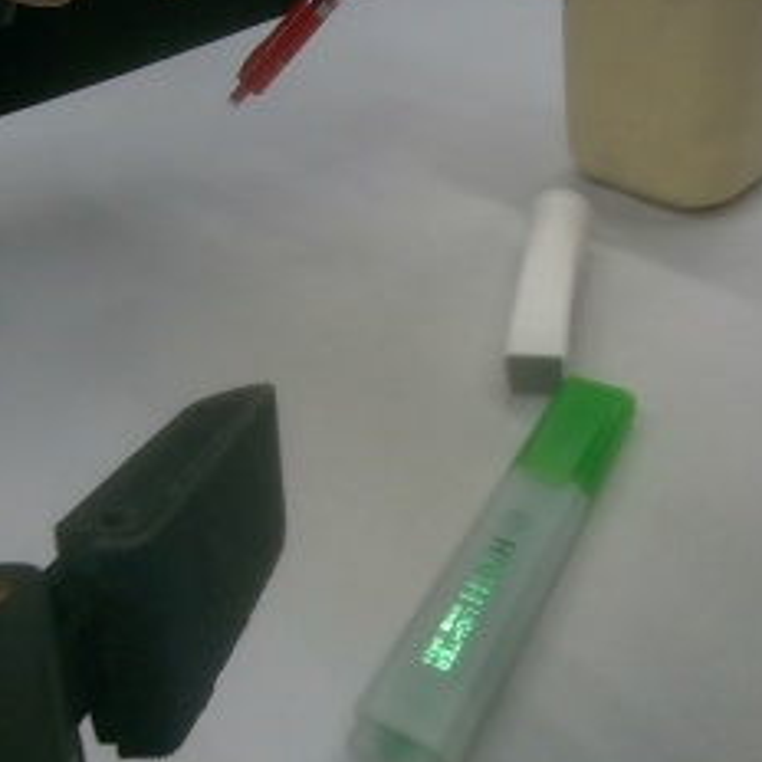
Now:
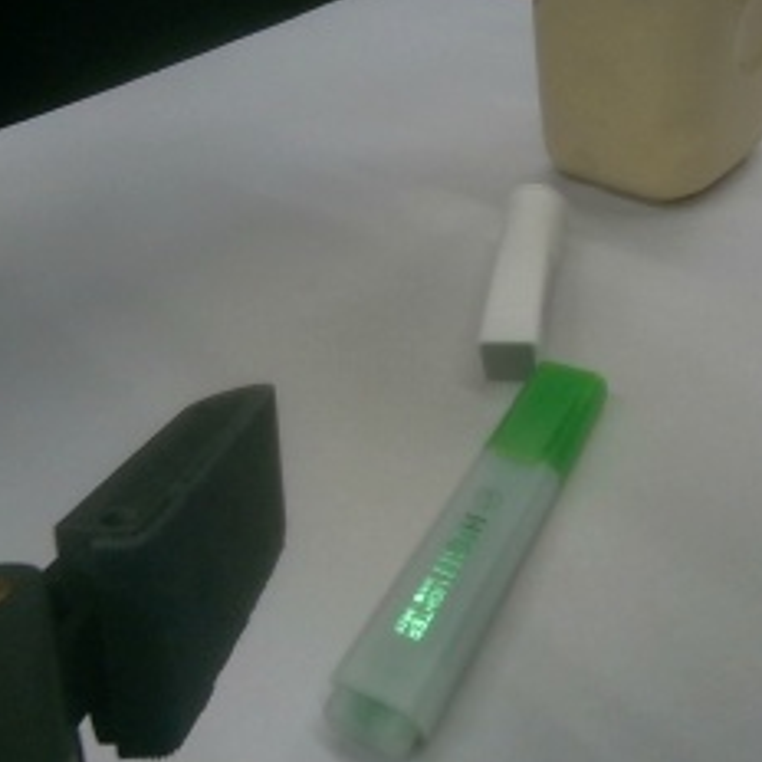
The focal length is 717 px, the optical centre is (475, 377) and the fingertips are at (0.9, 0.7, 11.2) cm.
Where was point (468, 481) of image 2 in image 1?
[494, 501]
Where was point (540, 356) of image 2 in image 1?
[567, 370]
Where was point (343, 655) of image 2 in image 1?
[367, 684]
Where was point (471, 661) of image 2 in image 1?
[499, 691]
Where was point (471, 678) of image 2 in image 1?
[498, 708]
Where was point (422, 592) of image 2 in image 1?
[449, 620]
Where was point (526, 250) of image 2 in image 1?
[552, 260]
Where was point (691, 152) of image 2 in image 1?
[721, 161]
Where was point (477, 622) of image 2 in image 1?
[506, 651]
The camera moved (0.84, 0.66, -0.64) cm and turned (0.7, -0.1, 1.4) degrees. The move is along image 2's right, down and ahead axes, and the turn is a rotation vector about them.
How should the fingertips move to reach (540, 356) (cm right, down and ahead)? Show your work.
Same point in image 1: (567, 370)
Lens distortion: small
Corrected for the turn = (567, 370) rotated by (-0.7, 0.1, -1.4) degrees = (568, 376)
Disparity in x = 568 - 540 = 28 px
Pixels from centre = 568 - 475 = 93 px
Depth = (focal length × move right - pixels from centre × move ahead) / disparity = (717 × 0.84 - 93 × (-0.64)) / 28 = (602.28 - (-59.52)) / 28 = 661.8 / 28 = 23.6 cm
Right of the camera = (x - centre x) × depth / focal length = (540 - 475) × 23.6 / 717 = 2.1 cm
Down from the camera = (y - centre y) × depth / focal length = (356 - 377) × 23.6 / 717 = -0.7 cm
Offset = (right, down, depth) - fingertips = (2.1, -0.7, 23.6) - (0.9, 0.7, 11.2) = (1.2, -1.4, 12.4) cm
Is that point where the fingertips would close? no
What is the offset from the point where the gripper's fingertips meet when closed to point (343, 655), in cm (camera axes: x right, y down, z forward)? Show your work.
Same point in image 1: (367, 684)
Lens distortion: small
Corrected for the turn = (367, 684) rotated by (-0.7, 0.1, -1.4) degrees = (375, 697)
Disparity in y = 697 - 655 = 42 px
Pixels from centre = 697 - 377 = 320 px
Depth = (focal length × move down - pixels from centre × move ahead) / disparity = (717 × 0.66 - 320 × (-0.64)) / 42 = (473.22 - (-204.8)) / 42 = 678.02 / 42 = 16.1 cm
Right of the camera = (x - centre x) × depth / focal length = (343 - 475) × 16.1 / 717 = -3.0 cm
Down from the camera = (y - centre y) × depth / focal length = (655 - 377) × 16.1 / 717 = 6.2 cm
Offset = (right, down, depth) - fingertips = (-3.0, 6.2, 16.1) - (0.9, 0.7, 11.2) = (-3.9, 5.5, 4.9) cm
Is that point where the fingertips would close? no
